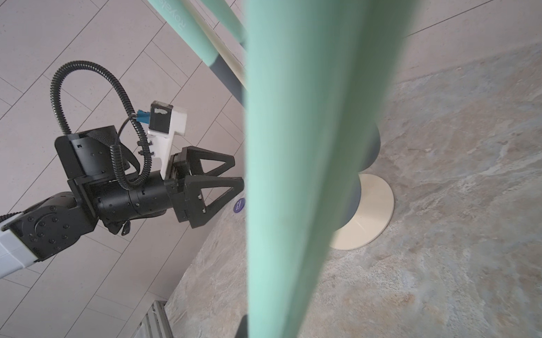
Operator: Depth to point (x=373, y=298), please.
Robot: 0.301 m
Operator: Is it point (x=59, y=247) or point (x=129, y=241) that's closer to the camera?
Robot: point (x=59, y=247)
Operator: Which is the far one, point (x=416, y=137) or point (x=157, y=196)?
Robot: point (x=416, y=137)
